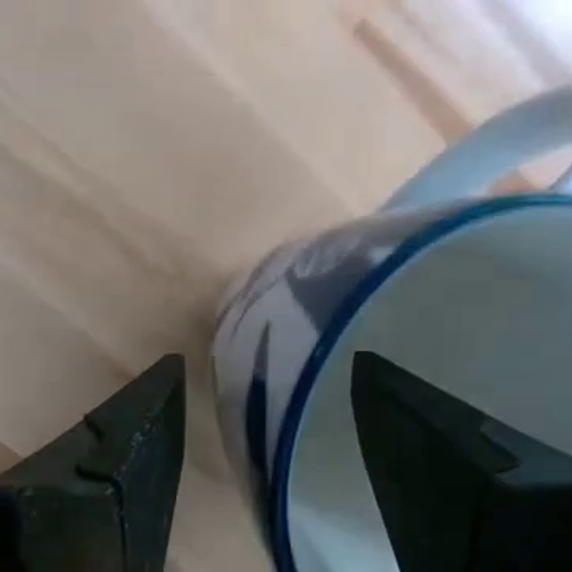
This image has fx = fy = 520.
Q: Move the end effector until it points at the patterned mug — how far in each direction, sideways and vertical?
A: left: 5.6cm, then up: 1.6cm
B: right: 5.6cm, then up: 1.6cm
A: B
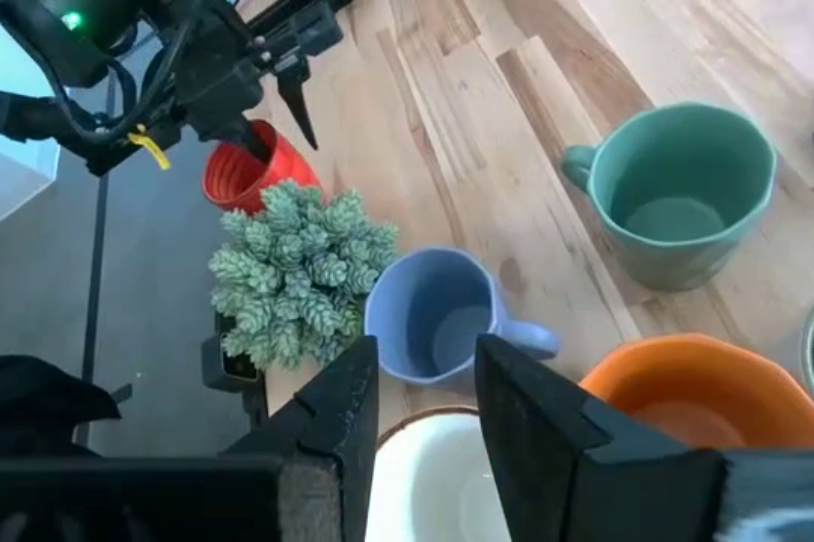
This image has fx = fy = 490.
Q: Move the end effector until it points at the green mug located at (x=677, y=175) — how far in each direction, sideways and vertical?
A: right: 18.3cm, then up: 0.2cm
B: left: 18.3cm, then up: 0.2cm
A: A
